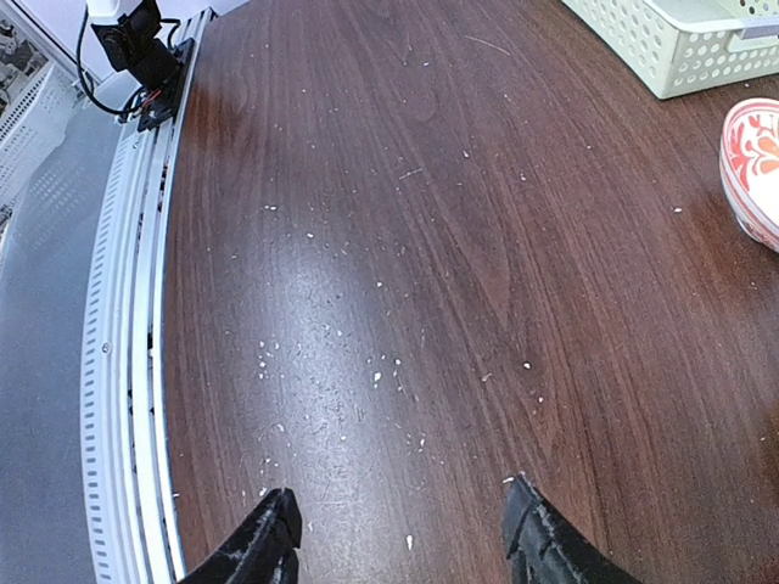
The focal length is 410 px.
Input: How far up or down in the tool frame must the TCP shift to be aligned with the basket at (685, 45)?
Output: 16.1 cm up
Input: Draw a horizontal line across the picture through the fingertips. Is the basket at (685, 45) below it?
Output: no
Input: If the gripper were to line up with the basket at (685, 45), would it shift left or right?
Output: right
